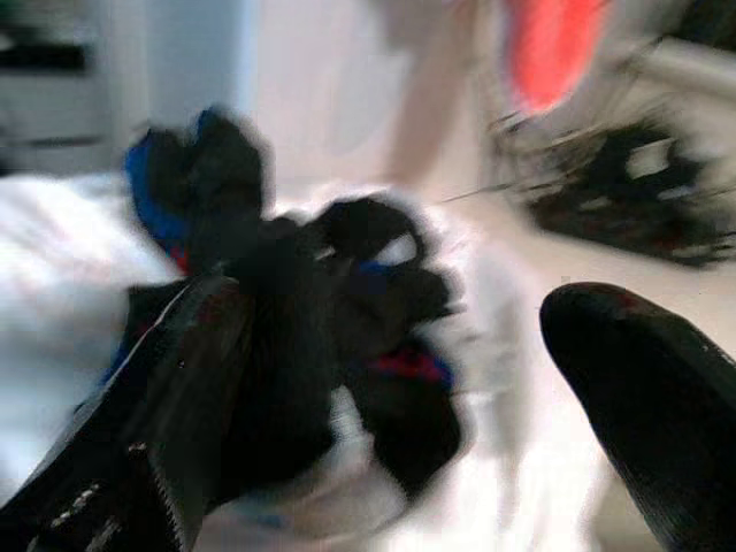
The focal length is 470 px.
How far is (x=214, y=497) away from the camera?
7.9 centimetres

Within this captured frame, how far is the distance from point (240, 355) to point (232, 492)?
26mm

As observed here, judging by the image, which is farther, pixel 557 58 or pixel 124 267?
pixel 557 58

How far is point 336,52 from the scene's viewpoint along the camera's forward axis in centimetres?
32.8

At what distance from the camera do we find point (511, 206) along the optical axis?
1.889ft

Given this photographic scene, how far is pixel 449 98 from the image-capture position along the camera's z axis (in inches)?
17.81

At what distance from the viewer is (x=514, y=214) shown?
0.561m

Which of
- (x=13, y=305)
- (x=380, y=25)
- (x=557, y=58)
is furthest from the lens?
(x=380, y=25)

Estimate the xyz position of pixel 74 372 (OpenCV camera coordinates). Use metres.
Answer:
(-0.078, 0.028, 0.123)

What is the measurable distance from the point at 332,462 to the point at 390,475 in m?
0.022

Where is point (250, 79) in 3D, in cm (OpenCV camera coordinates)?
(-7.4, -11.9, 29.3)

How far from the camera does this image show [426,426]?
0.438 feet

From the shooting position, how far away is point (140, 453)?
5.4cm

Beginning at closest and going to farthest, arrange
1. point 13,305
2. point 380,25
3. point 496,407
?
point 13,305
point 496,407
point 380,25

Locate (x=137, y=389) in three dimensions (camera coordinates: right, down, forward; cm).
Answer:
(-3.0, 1.6, 6.0)

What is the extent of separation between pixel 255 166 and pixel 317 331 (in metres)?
0.103

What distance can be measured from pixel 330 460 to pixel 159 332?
54 mm

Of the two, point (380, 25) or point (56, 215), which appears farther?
point (380, 25)

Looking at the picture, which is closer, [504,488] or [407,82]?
[504,488]

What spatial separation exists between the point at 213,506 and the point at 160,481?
0.093 ft

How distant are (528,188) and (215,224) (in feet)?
1.754

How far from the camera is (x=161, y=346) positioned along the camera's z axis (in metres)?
0.067

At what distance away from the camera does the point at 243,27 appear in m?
0.272
